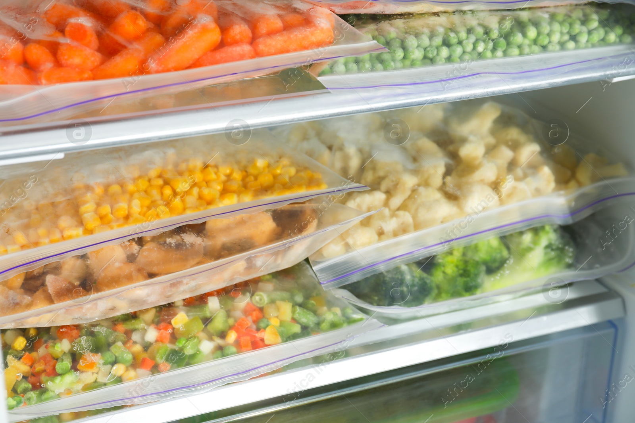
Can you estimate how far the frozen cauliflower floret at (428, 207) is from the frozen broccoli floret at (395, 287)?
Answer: 6.0 centimeters
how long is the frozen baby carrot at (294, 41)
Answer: 4.4 centimeters
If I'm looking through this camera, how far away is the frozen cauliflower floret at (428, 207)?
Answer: 41.6 centimeters
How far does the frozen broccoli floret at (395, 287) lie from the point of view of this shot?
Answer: 42.5 centimeters
